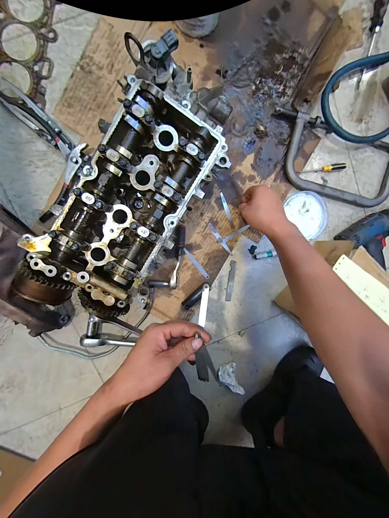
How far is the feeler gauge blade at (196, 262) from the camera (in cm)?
44.9
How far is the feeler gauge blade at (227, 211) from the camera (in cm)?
44.2
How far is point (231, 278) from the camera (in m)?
0.462
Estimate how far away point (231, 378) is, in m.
0.448
